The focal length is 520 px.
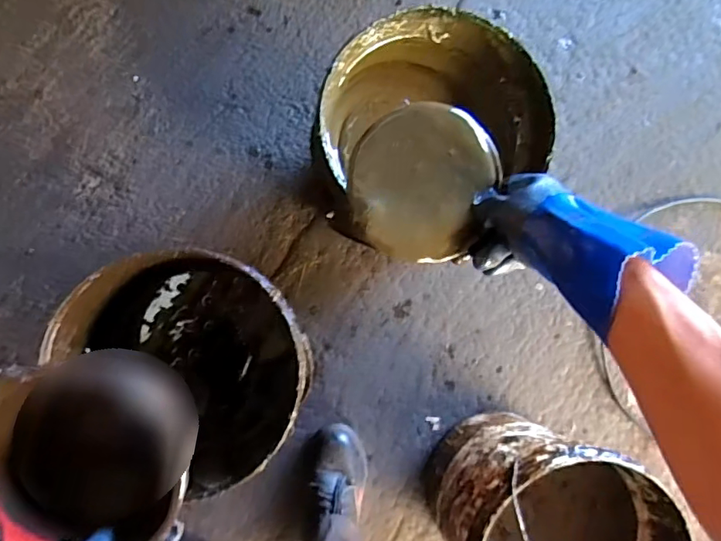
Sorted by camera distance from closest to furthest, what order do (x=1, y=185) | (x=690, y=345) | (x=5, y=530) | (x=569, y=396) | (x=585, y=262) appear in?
(x=690, y=345) < (x=585, y=262) < (x=5, y=530) < (x=1, y=185) < (x=569, y=396)

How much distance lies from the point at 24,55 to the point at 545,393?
1.245m

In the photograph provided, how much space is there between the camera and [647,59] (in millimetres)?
1162

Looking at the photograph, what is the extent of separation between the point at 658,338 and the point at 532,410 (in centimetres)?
80.6

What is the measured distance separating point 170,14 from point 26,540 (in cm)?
95.3

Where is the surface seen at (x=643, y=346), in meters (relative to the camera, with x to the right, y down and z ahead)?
(0.191, 0.051, 0.349)

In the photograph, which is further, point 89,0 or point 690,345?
point 89,0

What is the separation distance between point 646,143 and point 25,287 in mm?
1320

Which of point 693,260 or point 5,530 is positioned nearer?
point 693,260

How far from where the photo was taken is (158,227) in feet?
3.290

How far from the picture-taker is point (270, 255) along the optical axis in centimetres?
101.5

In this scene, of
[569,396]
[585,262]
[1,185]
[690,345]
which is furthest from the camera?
[569,396]

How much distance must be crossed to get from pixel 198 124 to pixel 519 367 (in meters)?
0.814

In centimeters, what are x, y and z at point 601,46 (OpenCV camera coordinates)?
(53.0, -49.2, 113.7)

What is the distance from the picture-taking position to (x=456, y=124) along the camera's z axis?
0.474m

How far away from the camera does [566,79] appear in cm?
111.9

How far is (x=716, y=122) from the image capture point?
117.9cm

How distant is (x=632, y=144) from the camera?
3.750ft

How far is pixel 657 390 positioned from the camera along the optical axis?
33.5cm

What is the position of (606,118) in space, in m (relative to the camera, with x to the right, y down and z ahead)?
(0.538, -0.333, 1.133)

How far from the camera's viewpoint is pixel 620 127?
3.738 feet

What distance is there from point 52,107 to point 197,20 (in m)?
0.330

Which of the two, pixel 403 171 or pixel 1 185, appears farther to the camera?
pixel 1 185
